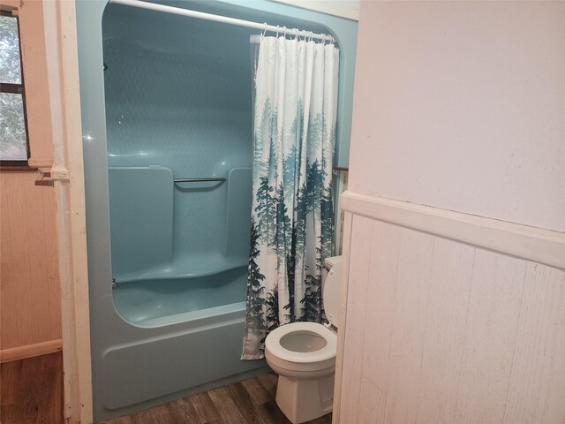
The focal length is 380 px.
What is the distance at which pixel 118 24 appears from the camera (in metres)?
2.40

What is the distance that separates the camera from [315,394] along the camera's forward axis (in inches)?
75.2

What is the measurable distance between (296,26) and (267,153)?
2.49ft

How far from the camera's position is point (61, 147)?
1597 mm

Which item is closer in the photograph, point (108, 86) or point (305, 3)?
point (305, 3)

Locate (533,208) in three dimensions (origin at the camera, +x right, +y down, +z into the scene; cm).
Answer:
(38, 0, 59)

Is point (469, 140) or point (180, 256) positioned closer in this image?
point (469, 140)

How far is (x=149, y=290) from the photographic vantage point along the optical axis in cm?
263

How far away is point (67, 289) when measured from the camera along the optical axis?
1.68 m

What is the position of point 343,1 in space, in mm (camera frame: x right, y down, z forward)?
(328, -1127, 2059)

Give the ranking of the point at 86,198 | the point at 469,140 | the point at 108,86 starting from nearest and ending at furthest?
the point at 469,140 < the point at 86,198 < the point at 108,86

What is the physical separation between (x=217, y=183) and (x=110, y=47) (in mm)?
1114

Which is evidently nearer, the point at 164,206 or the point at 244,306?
the point at 244,306

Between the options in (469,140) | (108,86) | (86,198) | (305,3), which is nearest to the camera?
(469,140)

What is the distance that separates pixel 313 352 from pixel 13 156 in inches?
75.2

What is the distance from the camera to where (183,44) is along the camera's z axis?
8.59 feet

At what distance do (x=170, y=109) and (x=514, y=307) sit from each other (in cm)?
252

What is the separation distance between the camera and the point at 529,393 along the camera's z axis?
60 centimetres

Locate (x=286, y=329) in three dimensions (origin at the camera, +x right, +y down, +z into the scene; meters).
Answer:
(0.02, 0.62, 2.03)

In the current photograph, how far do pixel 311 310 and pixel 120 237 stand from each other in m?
1.34

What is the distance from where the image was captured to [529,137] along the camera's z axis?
588mm

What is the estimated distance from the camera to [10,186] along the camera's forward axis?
2084mm

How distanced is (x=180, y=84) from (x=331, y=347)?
1990mm
